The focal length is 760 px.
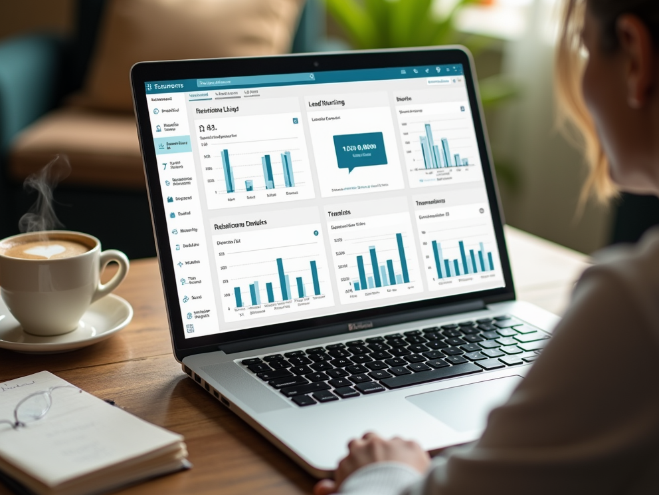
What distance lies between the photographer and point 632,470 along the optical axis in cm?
47

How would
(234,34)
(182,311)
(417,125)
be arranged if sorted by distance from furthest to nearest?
(234,34), (417,125), (182,311)

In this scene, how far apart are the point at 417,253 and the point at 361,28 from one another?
2.09 meters

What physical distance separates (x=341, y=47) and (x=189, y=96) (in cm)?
206

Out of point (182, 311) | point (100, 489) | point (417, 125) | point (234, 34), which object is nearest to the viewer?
point (100, 489)

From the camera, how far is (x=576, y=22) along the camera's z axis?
0.76 meters

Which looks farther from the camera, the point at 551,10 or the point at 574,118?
the point at 551,10

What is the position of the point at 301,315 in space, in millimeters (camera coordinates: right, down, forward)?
(-34, 81, 900)

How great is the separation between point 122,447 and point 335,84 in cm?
53

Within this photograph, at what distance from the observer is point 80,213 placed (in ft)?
7.56

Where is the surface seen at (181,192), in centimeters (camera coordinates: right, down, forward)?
(-17, -6, 87)

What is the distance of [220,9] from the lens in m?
2.58

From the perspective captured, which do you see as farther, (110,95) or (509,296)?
(110,95)

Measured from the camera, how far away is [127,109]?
2646 millimetres

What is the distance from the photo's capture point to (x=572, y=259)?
130cm

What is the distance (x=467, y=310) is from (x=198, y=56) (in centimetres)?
175

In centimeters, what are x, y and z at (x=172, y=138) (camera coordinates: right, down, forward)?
(-18, -13, 88)

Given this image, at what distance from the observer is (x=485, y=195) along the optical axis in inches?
40.9

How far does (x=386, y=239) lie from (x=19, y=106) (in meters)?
1.88

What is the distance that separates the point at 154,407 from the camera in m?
0.77

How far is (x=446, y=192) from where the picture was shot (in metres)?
1.01

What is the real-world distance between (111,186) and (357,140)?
4.96 ft

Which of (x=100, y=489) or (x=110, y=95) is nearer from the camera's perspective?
(x=100, y=489)
